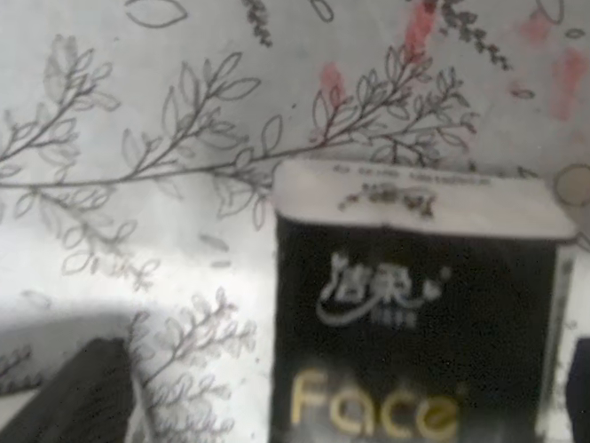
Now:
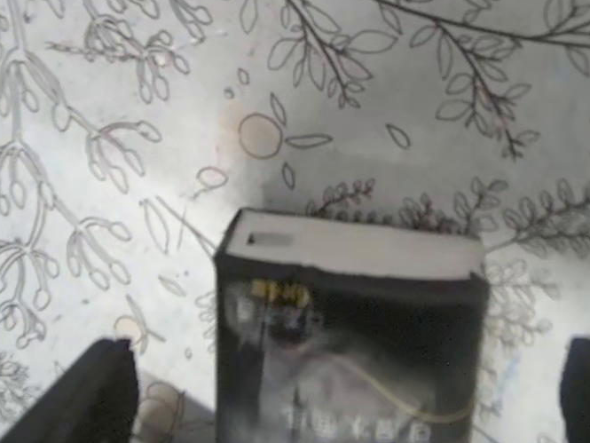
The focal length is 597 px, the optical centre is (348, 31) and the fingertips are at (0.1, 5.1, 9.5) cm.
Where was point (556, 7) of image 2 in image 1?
[132, 147]
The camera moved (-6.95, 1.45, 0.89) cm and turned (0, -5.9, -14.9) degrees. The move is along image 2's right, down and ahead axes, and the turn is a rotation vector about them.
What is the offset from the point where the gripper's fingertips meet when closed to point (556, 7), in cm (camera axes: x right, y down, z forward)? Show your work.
Same point in image 1: (132, 147)
Lens distortion: small
Corrected for the turn = (132, 147) rotated by (0, 5.9, 14.9) degrees = (177, 93)
Disparity in x = 177 − 556 = -379 px
Pixels from centre = 177 − 348 = -171 px
Depth = (focal length × move right − pixels from centre × move ahead) / disparity = (597 × (-6.95) − (-171) × 0.89) / (-379) = (-4149.15 − (-152.19)) / (-379) = -3996.96 / (-379) = 10.5 cm
Right of the camera = (x − centre x) × depth / focal length = (556 − 348) × 10.5 / 597 = 3.7 cm
Down from the camera = (y − centre y) × depth / focal length = (7 − 31) × 10.5 / 597 = -0.4 cm
Offset = (right, down, depth) − fingertips = (3.7, -0.4, 10.5) − (0.1, 5.1, 9.5) = (3.6, -5.5, 1.0) cm
Between the fingers? no
